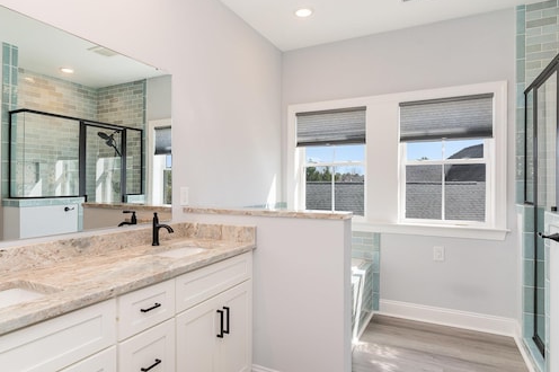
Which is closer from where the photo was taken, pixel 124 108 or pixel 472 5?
pixel 124 108

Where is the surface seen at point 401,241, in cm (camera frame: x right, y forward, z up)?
(121, 352, -55)

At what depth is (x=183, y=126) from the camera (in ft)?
8.19

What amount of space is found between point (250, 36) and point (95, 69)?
6.15 feet

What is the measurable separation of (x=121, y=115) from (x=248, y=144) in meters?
1.48

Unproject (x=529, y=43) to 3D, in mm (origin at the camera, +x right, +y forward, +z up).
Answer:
(2139, 3056, 1230)

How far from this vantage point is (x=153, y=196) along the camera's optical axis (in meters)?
2.30

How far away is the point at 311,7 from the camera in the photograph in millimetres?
3014

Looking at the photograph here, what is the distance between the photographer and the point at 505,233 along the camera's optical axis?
318 cm

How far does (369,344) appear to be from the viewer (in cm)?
293

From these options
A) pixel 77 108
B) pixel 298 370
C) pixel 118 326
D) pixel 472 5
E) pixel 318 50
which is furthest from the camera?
pixel 318 50

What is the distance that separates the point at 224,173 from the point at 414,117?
1969 millimetres

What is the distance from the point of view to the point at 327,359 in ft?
6.83

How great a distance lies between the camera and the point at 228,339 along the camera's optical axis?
200cm

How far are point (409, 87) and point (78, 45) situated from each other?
9.62 feet

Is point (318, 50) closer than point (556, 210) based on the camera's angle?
No

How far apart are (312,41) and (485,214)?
244 cm

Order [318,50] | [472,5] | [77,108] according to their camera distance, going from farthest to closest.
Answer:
[318,50] > [472,5] > [77,108]

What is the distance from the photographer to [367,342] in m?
2.97

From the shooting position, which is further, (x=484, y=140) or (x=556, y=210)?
(x=484, y=140)

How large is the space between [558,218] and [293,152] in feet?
8.35

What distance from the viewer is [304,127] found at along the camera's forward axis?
401 cm

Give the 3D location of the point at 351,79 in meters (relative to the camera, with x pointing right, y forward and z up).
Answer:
(0.76, 3.73, 1.15)
